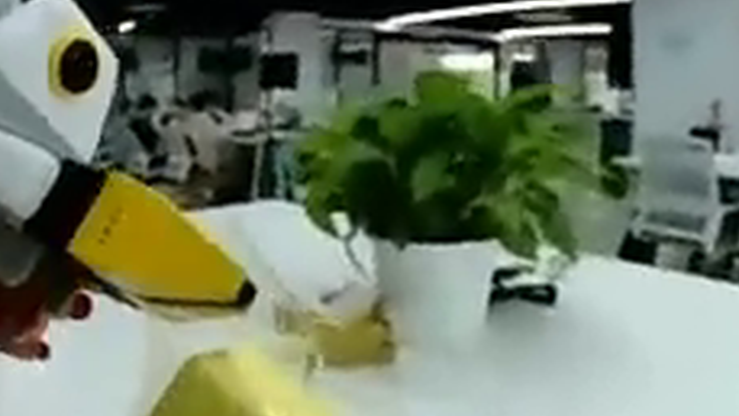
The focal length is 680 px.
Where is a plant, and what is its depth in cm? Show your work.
Location: (446, 162)
Edges: (454, 239), (469, 85)
Size in the image = √((469 − 454)² + (239 − 85)²) = 155 px
Real size ≈ 17.5 cm
Distance = focal length × real size / size in the image = 680 × 17.5 / 155 = 76.8 cm
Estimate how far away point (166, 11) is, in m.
5.838
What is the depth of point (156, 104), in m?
5.847
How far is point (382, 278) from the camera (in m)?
0.811
